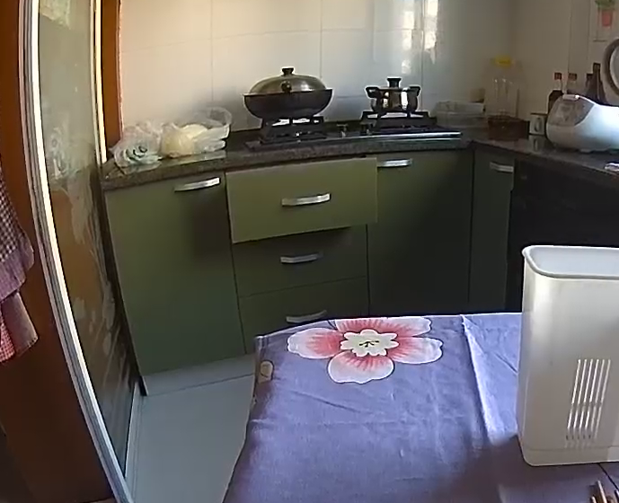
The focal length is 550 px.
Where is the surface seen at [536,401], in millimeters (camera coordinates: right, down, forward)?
(155, 101, 345)

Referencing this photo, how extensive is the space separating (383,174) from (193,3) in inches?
43.62

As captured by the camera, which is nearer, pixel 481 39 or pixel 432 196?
pixel 432 196

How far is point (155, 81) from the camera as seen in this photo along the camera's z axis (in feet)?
7.030

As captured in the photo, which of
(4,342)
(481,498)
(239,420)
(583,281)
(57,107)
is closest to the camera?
(583,281)

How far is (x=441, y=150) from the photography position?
6.138 ft

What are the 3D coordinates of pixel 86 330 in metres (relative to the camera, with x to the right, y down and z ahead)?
(-0.598, 0.175, 1.376)

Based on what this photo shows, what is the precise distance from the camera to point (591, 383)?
1.087ft

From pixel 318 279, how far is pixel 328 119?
0.775 metres

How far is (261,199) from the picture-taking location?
1.702 m

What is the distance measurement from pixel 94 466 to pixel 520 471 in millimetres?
1272

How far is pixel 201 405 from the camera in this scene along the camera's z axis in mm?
1827

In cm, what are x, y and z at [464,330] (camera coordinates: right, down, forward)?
(17.2, 8.7, 59.6)

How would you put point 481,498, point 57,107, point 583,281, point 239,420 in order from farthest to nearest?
point 239,420
point 57,107
point 481,498
point 583,281

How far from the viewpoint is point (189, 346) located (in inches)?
75.15

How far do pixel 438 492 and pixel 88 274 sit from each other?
1.364 m

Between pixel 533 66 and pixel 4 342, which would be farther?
pixel 533 66

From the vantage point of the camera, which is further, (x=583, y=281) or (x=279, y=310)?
(x=279, y=310)

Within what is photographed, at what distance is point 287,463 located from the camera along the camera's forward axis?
1.341 ft

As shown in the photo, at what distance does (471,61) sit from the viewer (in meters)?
2.391

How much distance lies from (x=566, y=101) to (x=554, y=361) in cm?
151.7

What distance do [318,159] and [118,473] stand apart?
3.579 ft

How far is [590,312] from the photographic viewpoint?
1.034 feet
